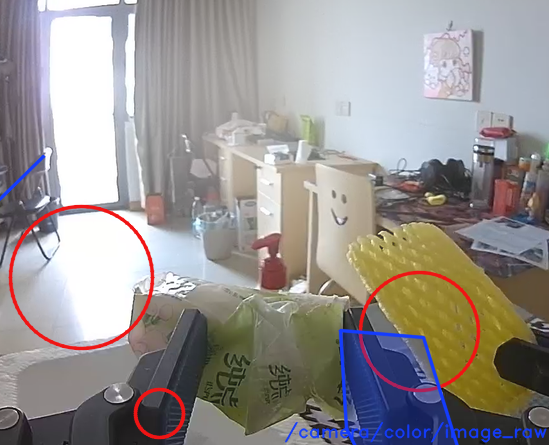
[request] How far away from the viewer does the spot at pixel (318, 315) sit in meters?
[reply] 0.11
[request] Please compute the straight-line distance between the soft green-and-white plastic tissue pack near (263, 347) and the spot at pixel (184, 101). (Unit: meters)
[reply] 3.74
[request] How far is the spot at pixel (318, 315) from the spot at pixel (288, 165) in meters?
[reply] 1.81
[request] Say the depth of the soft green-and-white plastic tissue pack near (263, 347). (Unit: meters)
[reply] 0.10
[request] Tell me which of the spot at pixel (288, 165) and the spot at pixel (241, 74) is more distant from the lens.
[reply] spot at pixel (241, 74)
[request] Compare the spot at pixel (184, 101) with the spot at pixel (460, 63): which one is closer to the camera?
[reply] spot at pixel (460, 63)
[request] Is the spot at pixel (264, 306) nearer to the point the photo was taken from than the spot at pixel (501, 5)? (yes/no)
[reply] yes
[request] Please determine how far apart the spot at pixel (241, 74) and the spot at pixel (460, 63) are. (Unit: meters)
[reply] 2.64
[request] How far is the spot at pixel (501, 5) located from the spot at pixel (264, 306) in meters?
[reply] 1.58
